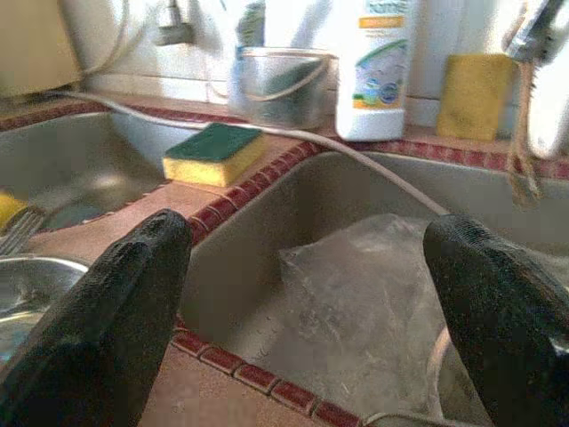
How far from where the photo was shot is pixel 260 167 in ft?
1.179

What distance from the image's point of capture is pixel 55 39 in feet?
2.154

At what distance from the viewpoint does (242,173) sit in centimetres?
34.5

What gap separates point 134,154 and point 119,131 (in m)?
0.047

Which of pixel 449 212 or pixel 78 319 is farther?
pixel 449 212

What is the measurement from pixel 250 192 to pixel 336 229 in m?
0.150

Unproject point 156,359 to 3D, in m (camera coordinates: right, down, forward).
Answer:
(-0.026, 0.032, 0.075)

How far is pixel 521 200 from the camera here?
0.358 meters

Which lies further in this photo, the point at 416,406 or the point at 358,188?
the point at 358,188

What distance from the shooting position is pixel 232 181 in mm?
329

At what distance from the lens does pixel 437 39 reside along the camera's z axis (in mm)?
408

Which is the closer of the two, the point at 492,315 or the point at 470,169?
the point at 492,315

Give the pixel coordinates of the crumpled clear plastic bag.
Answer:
[355, 302]

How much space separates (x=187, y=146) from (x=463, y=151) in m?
0.289

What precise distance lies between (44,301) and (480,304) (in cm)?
21.8

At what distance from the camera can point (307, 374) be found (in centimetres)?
32.7

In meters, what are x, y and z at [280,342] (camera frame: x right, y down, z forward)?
(-0.003, 0.134, 0.355)

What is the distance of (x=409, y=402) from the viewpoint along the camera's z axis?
0.287 meters
